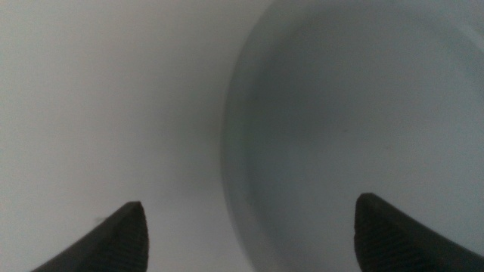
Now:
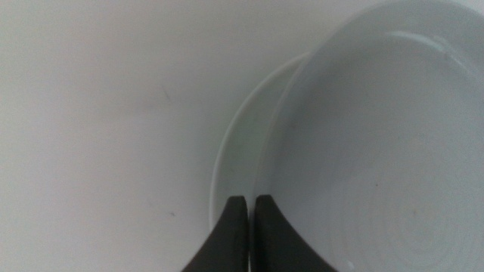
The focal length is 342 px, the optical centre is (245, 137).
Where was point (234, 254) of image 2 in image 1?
on the gripper
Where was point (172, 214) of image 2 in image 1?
out of view
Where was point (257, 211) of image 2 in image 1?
on the gripper
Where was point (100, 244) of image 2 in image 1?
out of view
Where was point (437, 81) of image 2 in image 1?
out of view
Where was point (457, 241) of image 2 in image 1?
out of view
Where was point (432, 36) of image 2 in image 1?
out of view
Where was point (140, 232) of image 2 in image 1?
out of view
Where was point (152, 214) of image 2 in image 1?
out of view
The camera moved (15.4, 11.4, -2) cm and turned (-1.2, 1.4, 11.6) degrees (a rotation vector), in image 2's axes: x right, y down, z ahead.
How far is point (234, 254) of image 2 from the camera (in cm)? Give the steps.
In image 1: it moves with the camera, so can't triangulate
Estimated depth ≈ 8.0 cm
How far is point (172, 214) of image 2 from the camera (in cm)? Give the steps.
In image 1: out of view, so can't triangulate
Estimated depth ≈ 17.9 cm
